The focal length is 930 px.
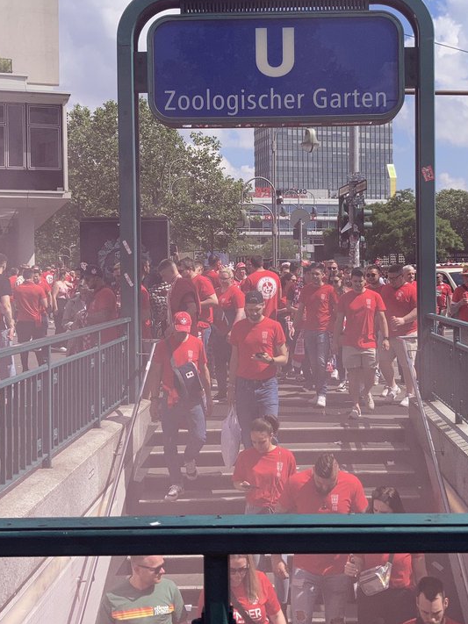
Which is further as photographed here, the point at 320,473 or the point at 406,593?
the point at 320,473

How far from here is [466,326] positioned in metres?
7.79

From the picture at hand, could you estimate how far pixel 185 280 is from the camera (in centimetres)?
1031

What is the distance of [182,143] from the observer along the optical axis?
66395mm

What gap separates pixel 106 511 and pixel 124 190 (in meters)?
3.40

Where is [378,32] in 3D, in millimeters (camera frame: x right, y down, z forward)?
(1414, -2752, 8964)

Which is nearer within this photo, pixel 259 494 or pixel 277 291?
pixel 259 494

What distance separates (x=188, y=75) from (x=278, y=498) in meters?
4.33

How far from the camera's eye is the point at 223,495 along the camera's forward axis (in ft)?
28.2

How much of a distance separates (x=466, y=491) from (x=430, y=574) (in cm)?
270

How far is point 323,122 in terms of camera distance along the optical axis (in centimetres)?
900

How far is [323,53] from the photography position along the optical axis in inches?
352

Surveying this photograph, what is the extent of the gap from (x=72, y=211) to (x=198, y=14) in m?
55.6

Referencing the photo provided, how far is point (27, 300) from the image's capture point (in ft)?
47.0

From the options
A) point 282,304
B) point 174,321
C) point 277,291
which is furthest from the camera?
point 282,304

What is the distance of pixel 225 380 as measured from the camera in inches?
492

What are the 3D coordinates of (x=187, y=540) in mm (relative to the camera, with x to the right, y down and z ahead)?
(-91, 449, 1847)

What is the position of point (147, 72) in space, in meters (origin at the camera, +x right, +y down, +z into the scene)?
(-0.86, -2.39, 9.18)

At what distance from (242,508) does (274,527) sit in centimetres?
621

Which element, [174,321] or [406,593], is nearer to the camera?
[406,593]

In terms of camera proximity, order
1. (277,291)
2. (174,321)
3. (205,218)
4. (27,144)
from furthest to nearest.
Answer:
1. (205,218)
2. (27,144)
3. (277,291)
4. (174,321)

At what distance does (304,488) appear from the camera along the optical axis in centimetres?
658

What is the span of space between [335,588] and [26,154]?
3941 centimetres
